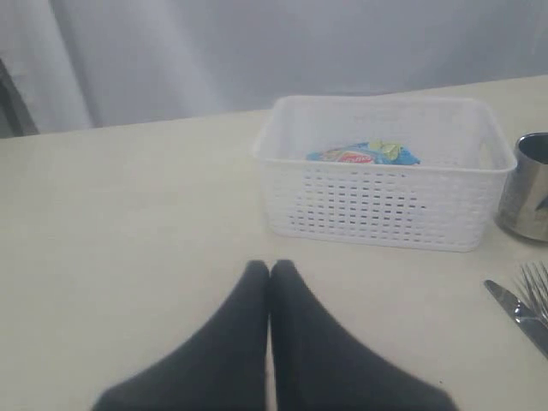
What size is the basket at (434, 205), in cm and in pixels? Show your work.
Actual size ≈ 19.1 cm
Edge pixels: (259, 166), (505, 176)
Size in pixels = √((505 − 259)² + (176 − 166)²) = 246 px
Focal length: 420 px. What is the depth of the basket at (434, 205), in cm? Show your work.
Depth = focal length × actual size ÷ size in pixels = 420 × 19.1 ÷ 246 = 32.6 cm
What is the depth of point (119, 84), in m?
0.762
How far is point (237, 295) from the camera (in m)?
0.092
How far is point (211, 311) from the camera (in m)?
0.343
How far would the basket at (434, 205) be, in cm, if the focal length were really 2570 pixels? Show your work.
Depth = focal length × actual size ÷ size in pixels = 2570 × 19.1 ÷ 246 = 199.5 cm
